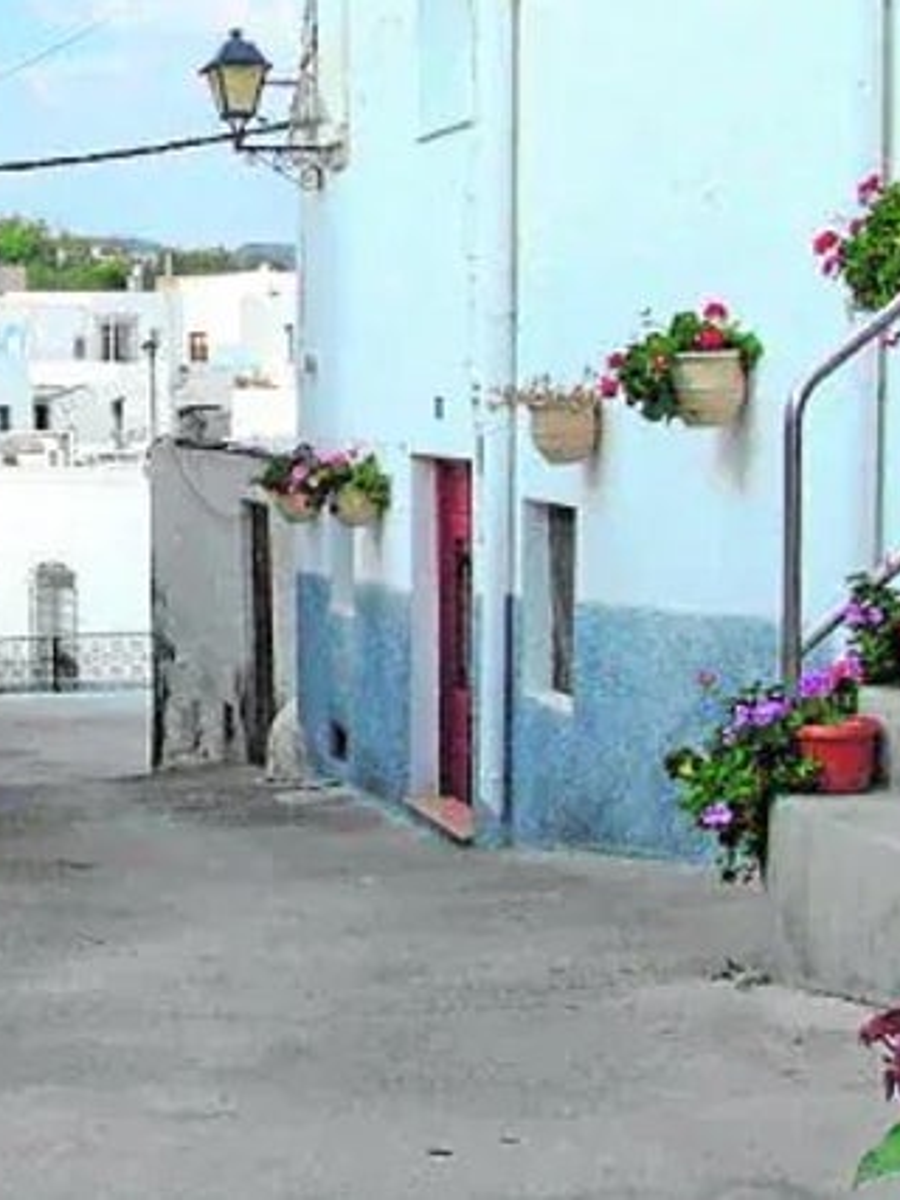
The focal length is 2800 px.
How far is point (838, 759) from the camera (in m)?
8.172
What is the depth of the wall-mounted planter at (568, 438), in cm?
1353.1
